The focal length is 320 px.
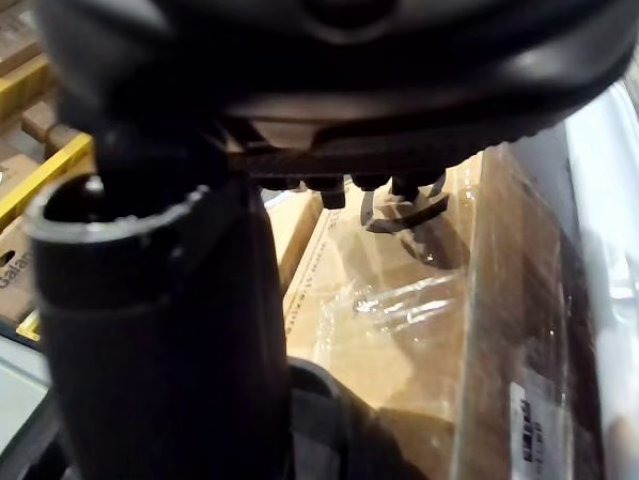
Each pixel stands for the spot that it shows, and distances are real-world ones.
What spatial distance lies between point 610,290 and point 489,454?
3.35 inches

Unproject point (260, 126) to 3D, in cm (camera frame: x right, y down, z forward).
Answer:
(-1.0, -1.9, 5.4)

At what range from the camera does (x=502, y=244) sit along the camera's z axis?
0.146 meters

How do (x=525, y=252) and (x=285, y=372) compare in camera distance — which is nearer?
(x=285, y=372)

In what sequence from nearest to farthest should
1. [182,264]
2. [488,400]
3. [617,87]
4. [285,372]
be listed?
[182,264]
[285,372]
[488,400]
[617,87]

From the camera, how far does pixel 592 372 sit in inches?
5.00

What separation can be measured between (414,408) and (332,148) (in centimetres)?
10.3

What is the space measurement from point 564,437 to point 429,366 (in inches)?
2.04

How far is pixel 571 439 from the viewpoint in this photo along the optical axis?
112 mm

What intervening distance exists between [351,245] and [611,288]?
0.118 metres

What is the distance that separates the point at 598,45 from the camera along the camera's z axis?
49 mm

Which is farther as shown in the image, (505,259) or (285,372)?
(505,259)

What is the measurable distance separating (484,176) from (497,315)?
0.233 feet

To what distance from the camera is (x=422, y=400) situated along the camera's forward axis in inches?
4.62

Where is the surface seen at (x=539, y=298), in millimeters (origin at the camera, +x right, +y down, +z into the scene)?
(95, 26, 137)

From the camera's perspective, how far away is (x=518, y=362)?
0.398ft

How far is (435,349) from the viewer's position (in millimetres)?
127

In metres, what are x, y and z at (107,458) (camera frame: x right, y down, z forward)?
(-0.037, 0.038, 0.054)

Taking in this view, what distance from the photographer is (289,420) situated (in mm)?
76

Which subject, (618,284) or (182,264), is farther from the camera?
(618,284)

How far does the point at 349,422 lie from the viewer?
9.1 centimetres

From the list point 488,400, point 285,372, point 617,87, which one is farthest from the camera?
point 617,87

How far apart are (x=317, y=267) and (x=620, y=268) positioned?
140 millimetres
